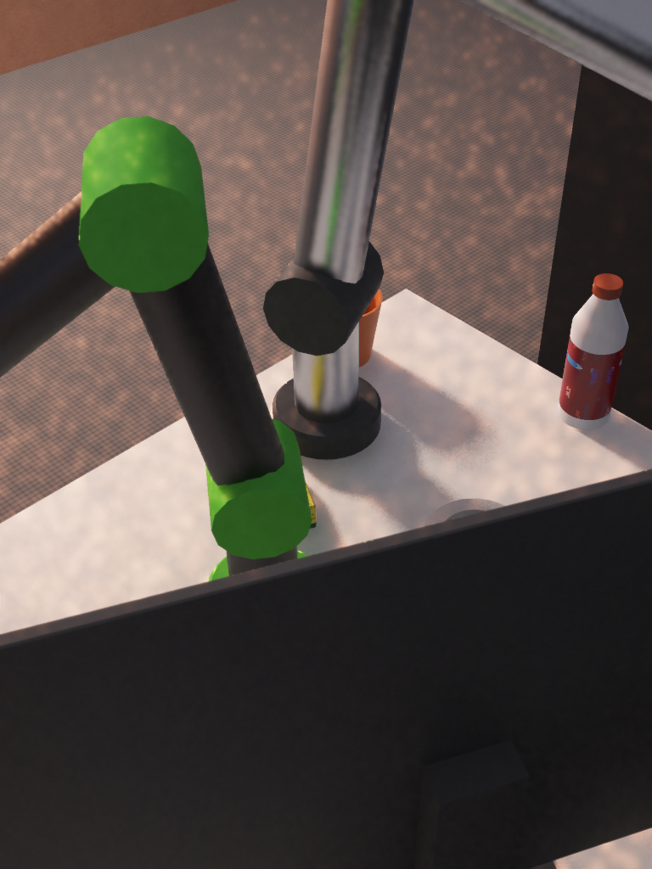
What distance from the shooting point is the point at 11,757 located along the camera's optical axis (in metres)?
0.503

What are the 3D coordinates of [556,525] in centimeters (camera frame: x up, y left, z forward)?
(-4.3, -10.9, 51.8)

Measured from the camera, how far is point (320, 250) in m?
1.055

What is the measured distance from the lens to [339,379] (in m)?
1.170

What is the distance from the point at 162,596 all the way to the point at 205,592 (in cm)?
1.8

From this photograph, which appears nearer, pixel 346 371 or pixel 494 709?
pixel 494 709

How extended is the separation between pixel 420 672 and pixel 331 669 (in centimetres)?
5.3

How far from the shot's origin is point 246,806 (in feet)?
1.957

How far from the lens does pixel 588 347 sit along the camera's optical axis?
3.839ft

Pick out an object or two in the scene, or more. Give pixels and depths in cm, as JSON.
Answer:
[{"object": "bottle", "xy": [594, 356], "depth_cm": 117.4}]

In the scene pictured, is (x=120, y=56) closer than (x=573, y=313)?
No

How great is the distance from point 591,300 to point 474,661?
67.2cm

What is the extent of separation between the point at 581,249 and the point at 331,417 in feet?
2.125

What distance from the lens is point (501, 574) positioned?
1.738 feet

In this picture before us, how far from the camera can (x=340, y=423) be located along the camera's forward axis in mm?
1207

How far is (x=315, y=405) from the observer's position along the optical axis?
3.915ft

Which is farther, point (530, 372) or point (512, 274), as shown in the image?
point (512, 274)

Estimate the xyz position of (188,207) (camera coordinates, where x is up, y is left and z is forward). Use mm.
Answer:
(146, 89, 708)
